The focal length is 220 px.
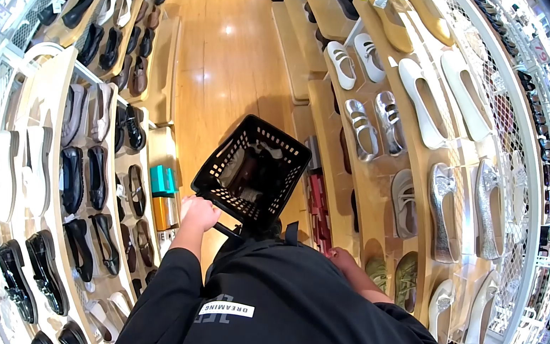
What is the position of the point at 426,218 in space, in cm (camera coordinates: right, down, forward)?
(35.5, 10.0, 41.3)

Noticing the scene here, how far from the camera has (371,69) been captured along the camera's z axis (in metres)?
0.66

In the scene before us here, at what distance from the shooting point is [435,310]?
1.140 feet

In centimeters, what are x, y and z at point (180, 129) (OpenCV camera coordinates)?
(-66.5, -31.1, 143.1)

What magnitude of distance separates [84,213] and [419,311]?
1.16 meters

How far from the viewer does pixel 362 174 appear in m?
0.74

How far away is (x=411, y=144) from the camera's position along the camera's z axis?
17.47 inches

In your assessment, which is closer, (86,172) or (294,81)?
(86,172)

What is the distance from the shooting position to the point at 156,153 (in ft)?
4.21

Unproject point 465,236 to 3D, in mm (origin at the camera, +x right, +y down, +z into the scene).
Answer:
(548, 168, 423)

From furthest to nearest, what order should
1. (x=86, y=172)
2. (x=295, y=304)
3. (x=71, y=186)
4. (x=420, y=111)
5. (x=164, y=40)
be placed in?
(x=164, y=40) > (x=86, y=172) > (x=71, y=186) > (x=420, y=111) > (x=295, y=304)

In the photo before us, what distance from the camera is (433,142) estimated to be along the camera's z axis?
1.275 feet

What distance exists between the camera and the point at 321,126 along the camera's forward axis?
1078 mm

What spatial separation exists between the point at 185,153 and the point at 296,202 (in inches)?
33.62

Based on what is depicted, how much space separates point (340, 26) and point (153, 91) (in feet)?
4.28

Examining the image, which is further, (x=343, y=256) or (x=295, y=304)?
(x=343, y=256)

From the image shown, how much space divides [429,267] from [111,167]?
1.06 metres

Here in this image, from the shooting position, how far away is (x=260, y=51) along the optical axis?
1.56m

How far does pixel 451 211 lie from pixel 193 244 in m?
0.64

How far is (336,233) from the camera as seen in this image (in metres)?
1.00

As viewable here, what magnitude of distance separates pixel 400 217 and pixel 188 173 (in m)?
1.29

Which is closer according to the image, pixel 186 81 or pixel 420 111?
pixel 420 111

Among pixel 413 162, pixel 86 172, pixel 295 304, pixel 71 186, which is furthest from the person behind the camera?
pixel 86 172
